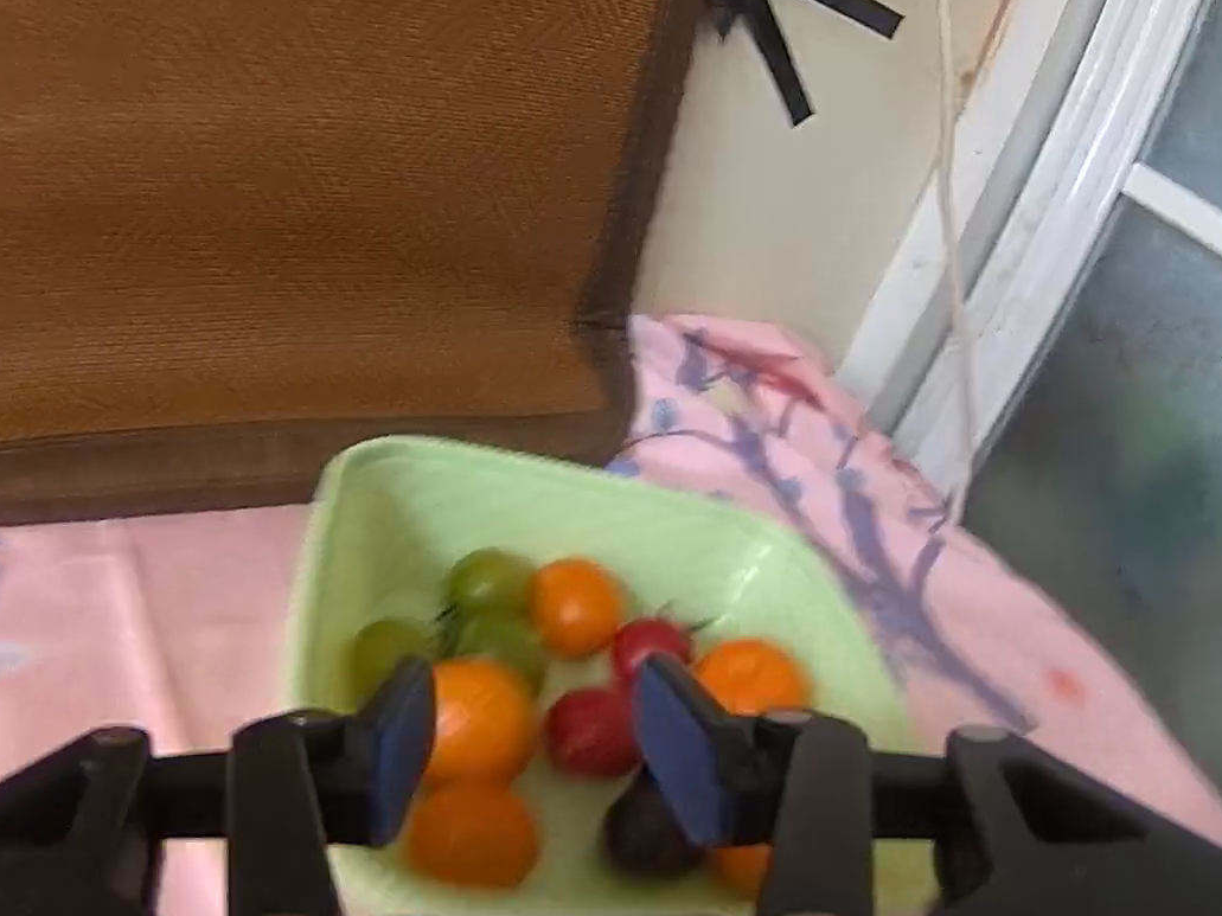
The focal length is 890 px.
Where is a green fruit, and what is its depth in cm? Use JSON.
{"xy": [484, 583], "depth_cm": 28.0}
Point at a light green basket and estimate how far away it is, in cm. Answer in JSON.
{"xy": [405, 503], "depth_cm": 28.7}
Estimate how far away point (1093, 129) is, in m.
0.464
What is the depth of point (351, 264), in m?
0.369
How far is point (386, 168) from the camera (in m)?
0.352
